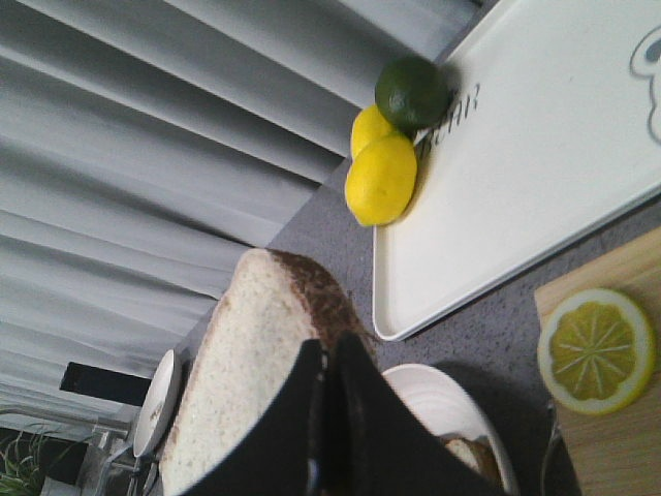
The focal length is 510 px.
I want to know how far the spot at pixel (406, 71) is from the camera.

46.1 cm.

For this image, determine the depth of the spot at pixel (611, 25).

33.3 cm.

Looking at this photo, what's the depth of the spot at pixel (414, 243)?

44.6 cm.

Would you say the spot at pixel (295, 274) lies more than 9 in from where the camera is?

Nope.

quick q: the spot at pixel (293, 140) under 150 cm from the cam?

Yep.

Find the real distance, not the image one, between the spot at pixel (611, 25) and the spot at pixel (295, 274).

30.7 cm.

